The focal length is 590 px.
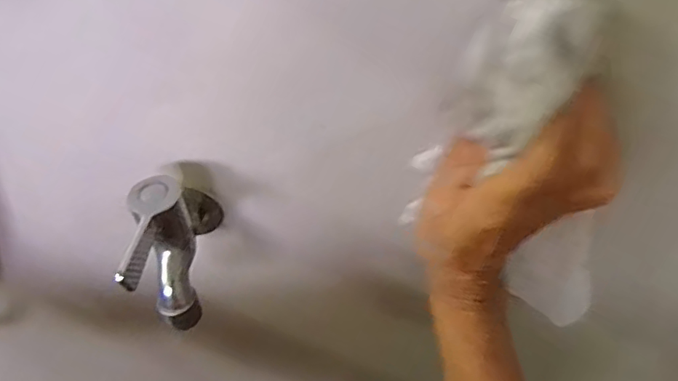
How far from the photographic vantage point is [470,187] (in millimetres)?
307

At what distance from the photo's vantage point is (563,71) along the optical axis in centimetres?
25.7

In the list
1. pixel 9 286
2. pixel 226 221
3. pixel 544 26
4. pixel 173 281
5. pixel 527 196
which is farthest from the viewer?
pixel 9 286

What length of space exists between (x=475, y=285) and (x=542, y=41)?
145mm

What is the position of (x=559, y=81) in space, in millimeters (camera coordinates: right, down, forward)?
(97, -48, 258)

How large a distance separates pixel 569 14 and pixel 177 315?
0.829ft

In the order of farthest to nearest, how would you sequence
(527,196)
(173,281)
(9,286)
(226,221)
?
1. (9,286)
2. (226,221)
3. (173,281)
4. (527,196)

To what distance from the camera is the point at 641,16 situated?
27.4 cm

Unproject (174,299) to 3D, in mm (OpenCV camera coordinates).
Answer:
(-93, 61, 332)

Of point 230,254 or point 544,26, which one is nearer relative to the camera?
point 544,26

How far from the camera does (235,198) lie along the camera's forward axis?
0.363 metres

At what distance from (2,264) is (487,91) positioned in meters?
0.348

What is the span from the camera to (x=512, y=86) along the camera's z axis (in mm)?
260

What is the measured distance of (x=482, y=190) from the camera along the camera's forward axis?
11.91 inches

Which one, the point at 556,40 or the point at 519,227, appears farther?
the point at 519,227

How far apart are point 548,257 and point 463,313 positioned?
7.6 centimetres

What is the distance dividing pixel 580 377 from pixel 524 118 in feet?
1.298

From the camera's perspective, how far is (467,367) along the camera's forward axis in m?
0.333

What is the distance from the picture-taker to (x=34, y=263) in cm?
41.3

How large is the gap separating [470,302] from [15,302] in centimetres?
33.9

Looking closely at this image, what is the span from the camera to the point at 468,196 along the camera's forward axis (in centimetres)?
30.8

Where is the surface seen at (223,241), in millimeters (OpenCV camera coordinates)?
(-77, 34, 393)

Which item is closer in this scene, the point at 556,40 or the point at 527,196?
the point at 556,40
